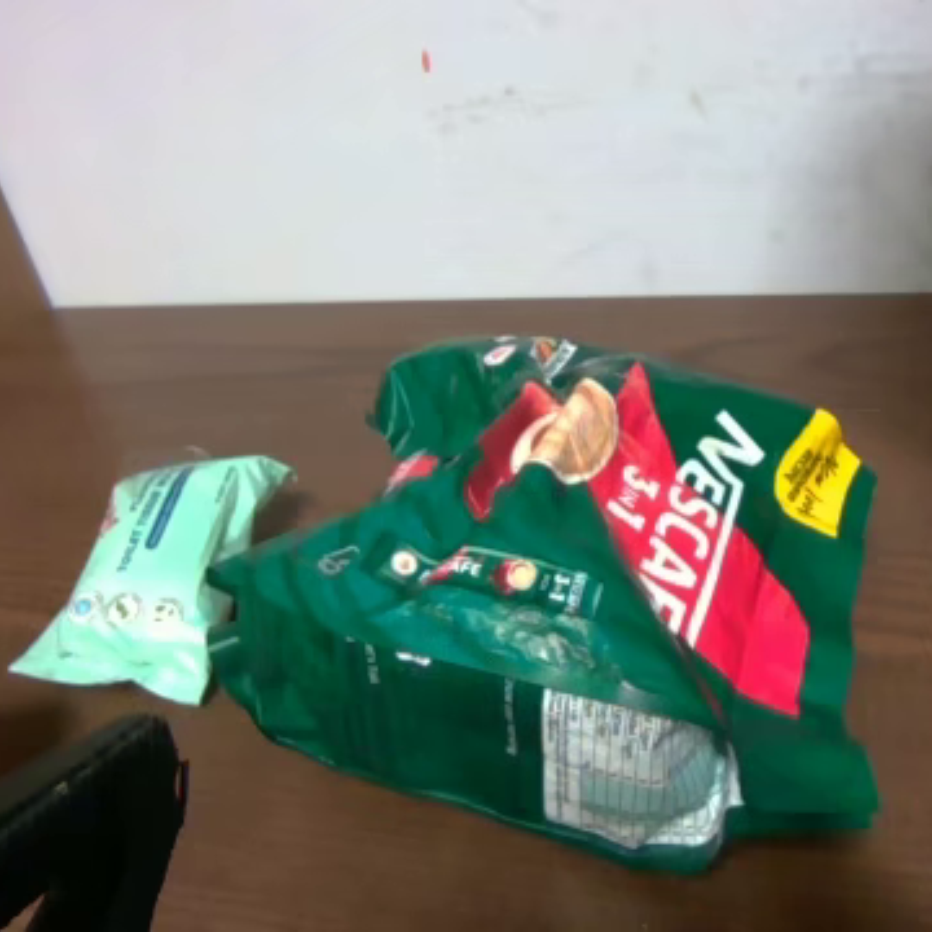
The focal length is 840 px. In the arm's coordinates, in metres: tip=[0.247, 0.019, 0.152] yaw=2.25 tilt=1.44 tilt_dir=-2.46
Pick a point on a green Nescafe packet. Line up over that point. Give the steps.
Green Nescafe packet: at (565, 596)
Going straight down, the gripper lands: below the image
Offset right in the image: about -0.013 m
Offset up in the image: about 0.120 m
Image right, in the arm's axes = (cos(yaw), sin(yaw)) = (cos(2.25), sin(2.25)) = (-0.628, 0.778)
Image up, in the arm's axes = (-sin(yaw), cos(yaw)) = (-0.778, -0.628)
Move = offset right * image right + offset up * image up = -0.013 * (-0.628, 0.778) + 0.120 * (-0.778, -0.628) = (-0.085, -0.085) m
Target = tip + move = (0.247, 0.019) + (-0.085, -0.085) = (0.162, -0.066) m
Distance to move = sqrt((-0.085)^2 + (-0.085)^2) = 0.120 m
Lined up before moving (within 0.02 m)? 0.120 >= 0.02, so no
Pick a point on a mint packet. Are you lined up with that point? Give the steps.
Mint packet: at (151, 570)
Going straight down, the gripper lands: below the image
Offset right in the image: about -0.184 m
Offset up in the image: about 0.195 m
Image right, in the arm's axes = (cos(yaw), sin(yaw)) = (cos(2.25), sin(2.25)) = (-0.628, 0.778)
Image up, in the arm's axes = (-sin(yaw), cos(yaw)) = (-0.778, -0.628)
Move = offset right * image right + offset up * image up = -0.184 * (-0.628, 0.778) + 0.195 * (-0.778, -0.628) = (-0.036, -0.266) m
Target = tip + move = (0.247, 0.019) + (-0.036, -0.266) = (0.211, -0.247) m
Distance to move = sqrt((-0.036)^2 + (-0.266)^2) = 0.268 m
Lined up (within 0.02 m)? 0.268 >= 0.02, so no
